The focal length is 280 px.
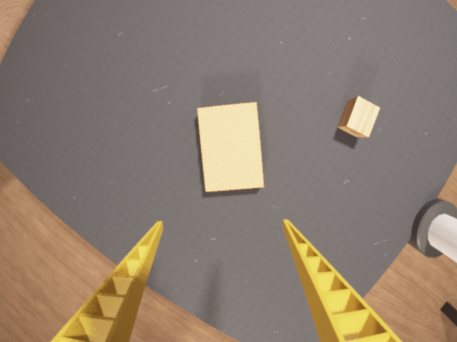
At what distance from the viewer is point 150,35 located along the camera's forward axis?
350 millimetres

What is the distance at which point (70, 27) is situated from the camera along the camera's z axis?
1.167 ft

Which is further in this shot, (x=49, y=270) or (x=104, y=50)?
(x=49, y=270)

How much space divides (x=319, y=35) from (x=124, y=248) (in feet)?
1.343

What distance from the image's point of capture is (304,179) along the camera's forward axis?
35.8cm

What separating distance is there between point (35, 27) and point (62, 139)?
8.44 inches

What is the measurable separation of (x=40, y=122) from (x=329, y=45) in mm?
445

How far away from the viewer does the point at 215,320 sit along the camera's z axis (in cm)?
39.2

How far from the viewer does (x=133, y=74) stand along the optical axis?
358mm

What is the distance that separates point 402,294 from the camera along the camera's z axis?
41.89 inches

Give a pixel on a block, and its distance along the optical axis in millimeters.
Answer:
[358, 117], 305 millimeters

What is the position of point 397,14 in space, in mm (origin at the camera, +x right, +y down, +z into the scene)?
(250, -232, 319)

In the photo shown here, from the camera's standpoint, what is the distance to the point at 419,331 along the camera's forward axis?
3.545ft

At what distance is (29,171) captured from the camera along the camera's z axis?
0.388 metres

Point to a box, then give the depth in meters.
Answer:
(231, 147), 0.331 meters

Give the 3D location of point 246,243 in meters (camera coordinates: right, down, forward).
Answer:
(0.024, 0.098, 0.374)

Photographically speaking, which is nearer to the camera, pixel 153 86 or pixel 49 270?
pixel 153 86

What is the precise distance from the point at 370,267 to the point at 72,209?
1.518 feet
